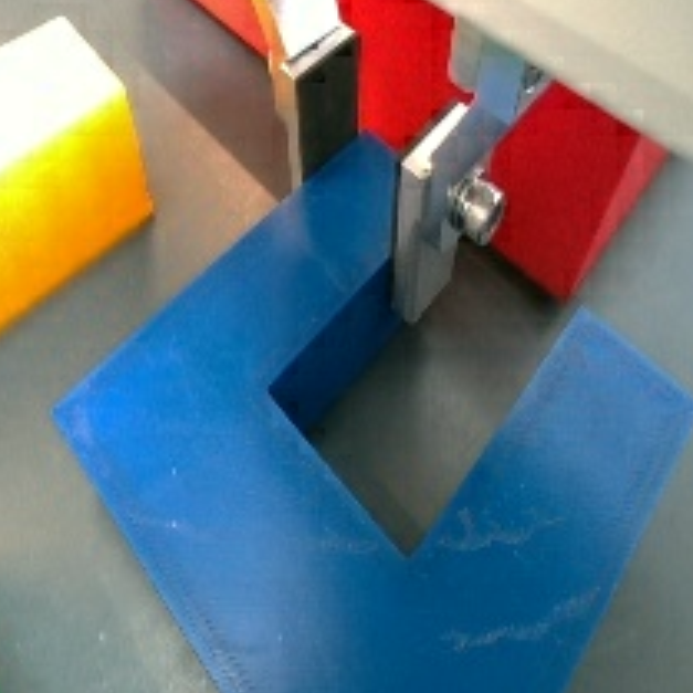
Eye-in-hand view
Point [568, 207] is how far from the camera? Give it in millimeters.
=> Approx. 141 millimeters.
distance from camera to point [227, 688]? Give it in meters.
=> Approx. 0.095 meters.
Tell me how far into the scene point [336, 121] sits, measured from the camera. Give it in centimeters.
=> Approx. 15.4 centimeters.
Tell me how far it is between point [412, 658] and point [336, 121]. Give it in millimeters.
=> Approx. 111 millimeters.
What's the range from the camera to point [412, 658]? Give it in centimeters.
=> Approx. 9.8 centimeters.
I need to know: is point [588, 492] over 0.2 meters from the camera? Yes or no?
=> No.
